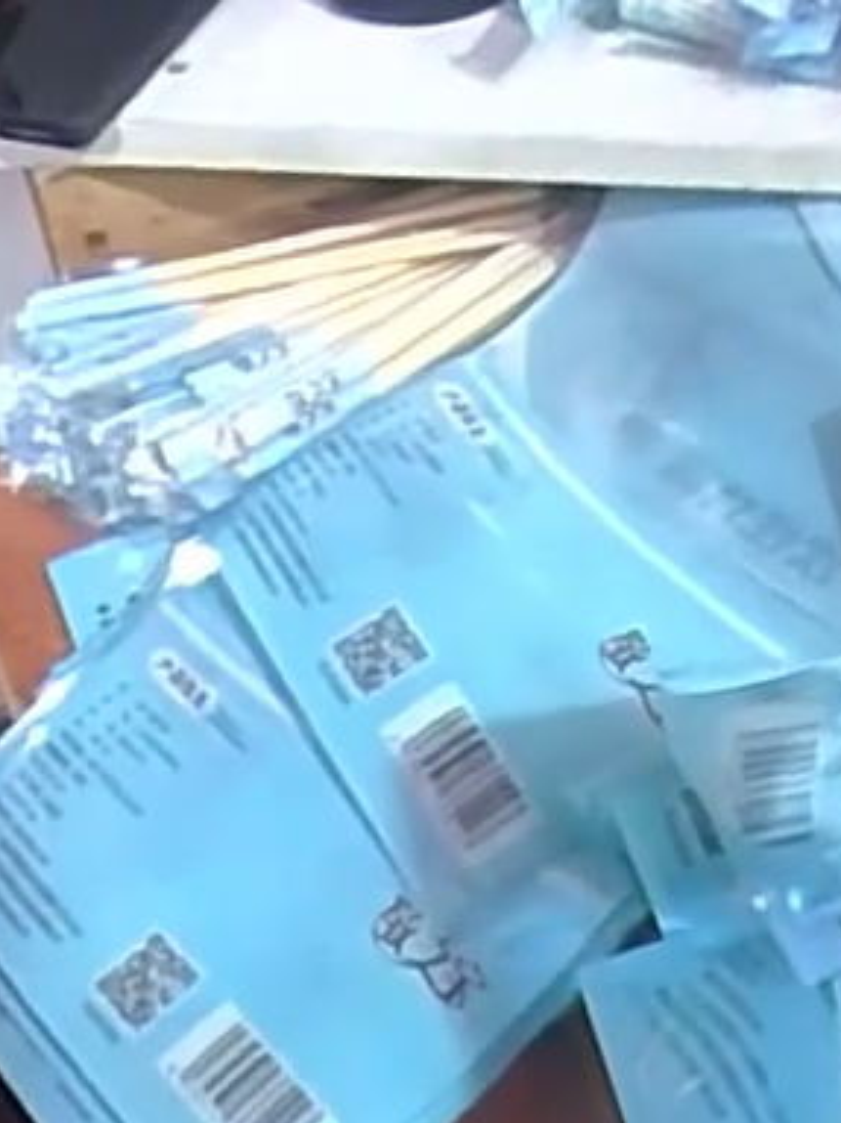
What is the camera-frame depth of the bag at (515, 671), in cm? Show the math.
Edge pixels: (253, 485), (600, 837)
True span across the view ≈ 14.9 cm
Span in pixels = √((600 − 253)² + (837 − 485)²) = 494 px
Focal length ≈ 1700 px
Distance from the camera = focal length × true span / span in pixels = 1700 × 14.9 / 494 = 51.3 cm
